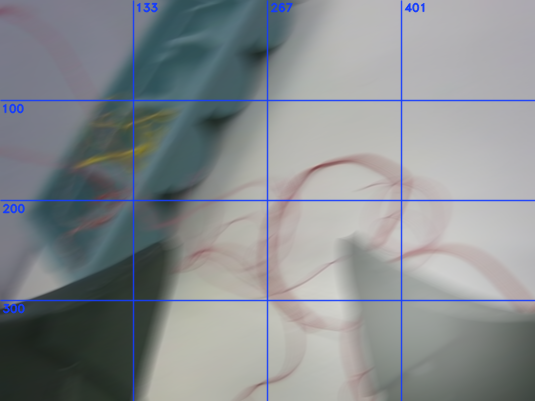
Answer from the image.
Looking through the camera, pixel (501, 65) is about 11.2 in away.
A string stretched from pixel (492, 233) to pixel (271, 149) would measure 9.8 in.
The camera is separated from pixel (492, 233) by 9.3 in.
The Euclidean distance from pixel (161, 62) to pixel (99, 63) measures 9.6 in.
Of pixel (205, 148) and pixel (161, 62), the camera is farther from pixel (161, 62).
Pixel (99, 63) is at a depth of 29.6 in.
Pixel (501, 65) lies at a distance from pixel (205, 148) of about 13.0 in.
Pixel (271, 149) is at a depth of 16.0 in.
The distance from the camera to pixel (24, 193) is 26.3 in.
